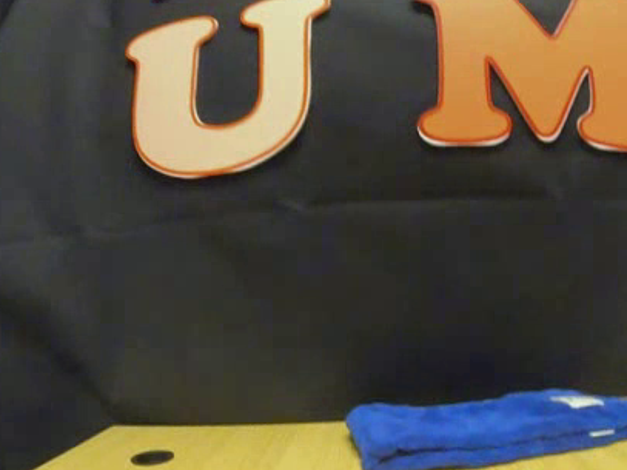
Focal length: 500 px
1. Camera distance of the surface at column 293, row 168? Tell me briefly.
Its depth is about 0.633 metres.
2. Q: distance between the surface at column 418, row 342 and the surface at column 319, row 56? Tell me briefly.
About 0.454 metres, straight-line.
3. Using depth, how far is the surface at column 472, row 436 from the surface at column 293, row 168? Tell me briefly.
~0.422 metres
4. which one closer to camera, the surface at column 556, row 113 or the surface at column 472, row 436? Tell me briefly.
That would be the surface at column 472, row 436.
5. Looking at this photo, what's the depth of the surface at column 130, row 362? Tell me briefly.
The surface at column 130, row 362 sits about 0.663 metres away.
6. Judging from the image, how far is the surface at column 333, row 188 from the surface at column 556, row 113? Tell me briefly.
It's about 0.304 metres.
7. So how far away from us is the surface at column 319, row 56 in this picture? Tell me briefly.
The camera is 0.638 metres from the surface at column 319, row 56.
